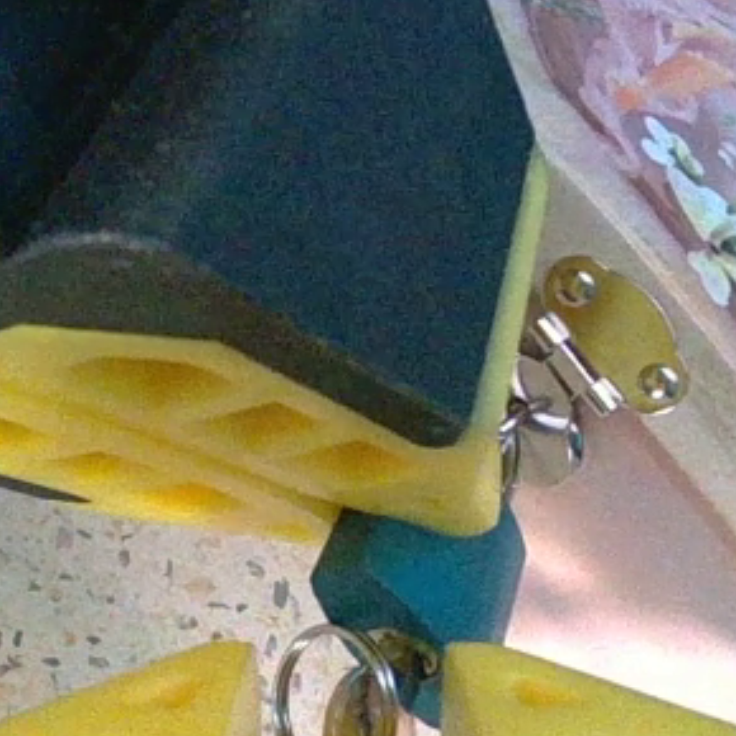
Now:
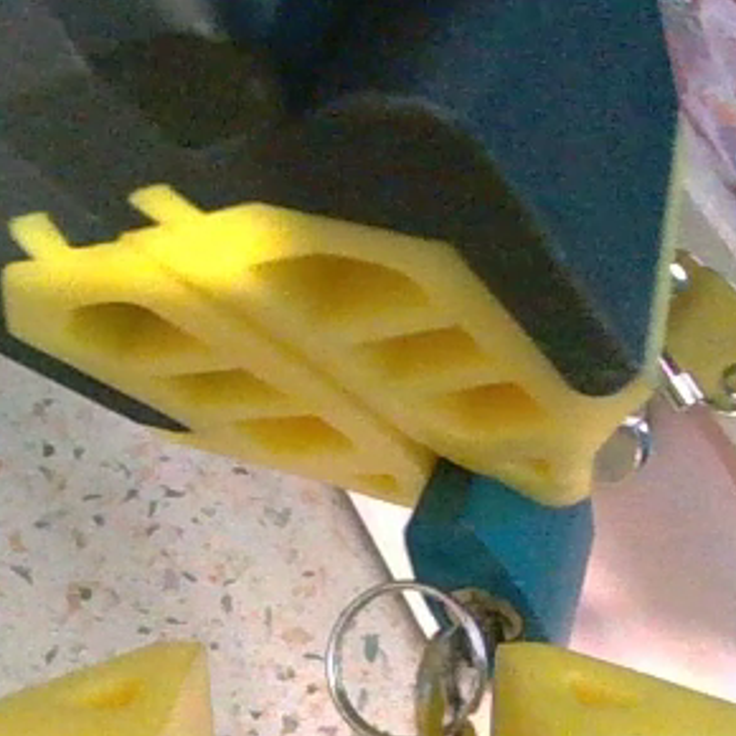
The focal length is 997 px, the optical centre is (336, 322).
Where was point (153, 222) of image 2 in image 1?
moved
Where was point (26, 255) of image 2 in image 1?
moved
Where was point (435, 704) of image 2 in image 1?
moved
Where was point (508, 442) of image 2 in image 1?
moved
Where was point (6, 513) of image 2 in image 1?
out of view
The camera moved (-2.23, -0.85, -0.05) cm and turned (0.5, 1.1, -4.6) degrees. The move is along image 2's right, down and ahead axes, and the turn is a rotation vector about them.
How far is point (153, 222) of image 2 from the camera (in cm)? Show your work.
In image 1: it moved, so can't triangulate
Depth by eye ≈ 6.0 cm
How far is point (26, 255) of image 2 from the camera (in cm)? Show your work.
In image 1: it moved, so can't triangulate
Depth by eye ≈ 6.8 cm
